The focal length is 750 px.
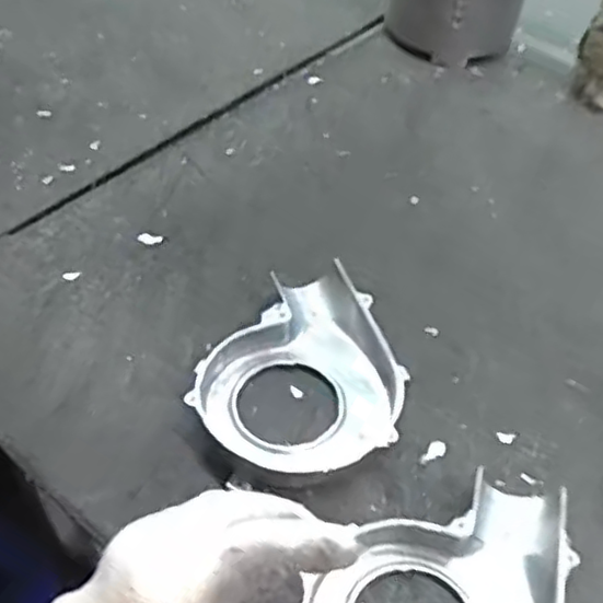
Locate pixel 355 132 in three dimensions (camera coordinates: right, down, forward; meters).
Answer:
(0.058, -0.179, 0.830)

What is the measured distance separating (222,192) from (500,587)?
440 mm

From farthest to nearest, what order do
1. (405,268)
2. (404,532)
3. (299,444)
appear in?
1. (405,268)
2. (299,444)
3. (404,532)

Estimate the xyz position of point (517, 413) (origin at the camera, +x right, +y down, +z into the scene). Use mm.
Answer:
(170, 89, 584)

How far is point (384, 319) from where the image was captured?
0.637 m

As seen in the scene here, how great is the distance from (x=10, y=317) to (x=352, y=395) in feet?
0.939

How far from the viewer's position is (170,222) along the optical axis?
71.1cm

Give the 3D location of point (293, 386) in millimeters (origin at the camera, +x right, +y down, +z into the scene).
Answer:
(-6, 67, 581)

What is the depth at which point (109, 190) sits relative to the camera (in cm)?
73.8

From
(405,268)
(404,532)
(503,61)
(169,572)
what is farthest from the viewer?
(503,61)

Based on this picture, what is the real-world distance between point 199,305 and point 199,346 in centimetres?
4.4

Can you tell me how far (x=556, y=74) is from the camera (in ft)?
3.102

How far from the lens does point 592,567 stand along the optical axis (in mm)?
491

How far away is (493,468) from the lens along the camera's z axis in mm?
548

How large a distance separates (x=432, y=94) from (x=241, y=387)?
48.1cm

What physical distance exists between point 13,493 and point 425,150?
0.630 metres

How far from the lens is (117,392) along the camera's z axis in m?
0.572

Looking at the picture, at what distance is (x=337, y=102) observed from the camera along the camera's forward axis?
876 millimetres

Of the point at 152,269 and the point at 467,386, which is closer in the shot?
the point at 467,386

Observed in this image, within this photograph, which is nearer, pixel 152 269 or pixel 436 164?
pixel 152 269

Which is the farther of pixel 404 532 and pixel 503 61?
pixel 503 61

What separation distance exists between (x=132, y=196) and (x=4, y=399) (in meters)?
0.256

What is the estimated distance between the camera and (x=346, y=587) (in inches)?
18.45
